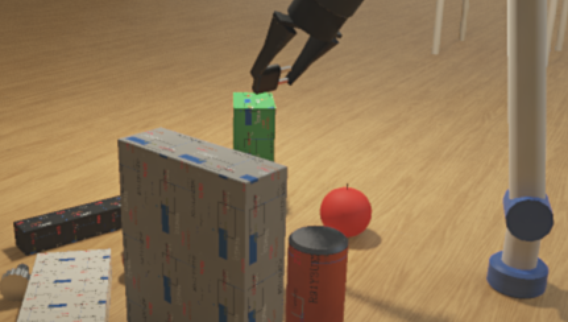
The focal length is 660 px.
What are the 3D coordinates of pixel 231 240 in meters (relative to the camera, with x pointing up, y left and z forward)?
(-0.071, 0.047, 0.592)

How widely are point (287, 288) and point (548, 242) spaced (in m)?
0.48

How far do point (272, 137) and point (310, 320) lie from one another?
0.39 metres

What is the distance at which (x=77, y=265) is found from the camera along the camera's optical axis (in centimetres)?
81.2

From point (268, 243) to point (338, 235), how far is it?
0.14 meters

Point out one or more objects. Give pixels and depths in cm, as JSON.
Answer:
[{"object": "plug", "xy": [270, 79], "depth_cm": 85.8}, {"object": "can", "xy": [315, 285], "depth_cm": 70.2}, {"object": "box", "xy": [204, 257], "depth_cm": 62.1}]

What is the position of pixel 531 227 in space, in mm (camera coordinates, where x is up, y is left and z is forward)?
(-82, -303, 816)

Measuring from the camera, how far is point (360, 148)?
1.39 m

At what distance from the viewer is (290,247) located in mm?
709

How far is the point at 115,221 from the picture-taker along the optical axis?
3.230 feet

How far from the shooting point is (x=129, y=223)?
686mm

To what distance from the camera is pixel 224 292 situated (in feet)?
2.02

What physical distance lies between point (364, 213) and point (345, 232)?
0.130 ft

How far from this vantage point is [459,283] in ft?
2.88

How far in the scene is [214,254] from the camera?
61.1cm
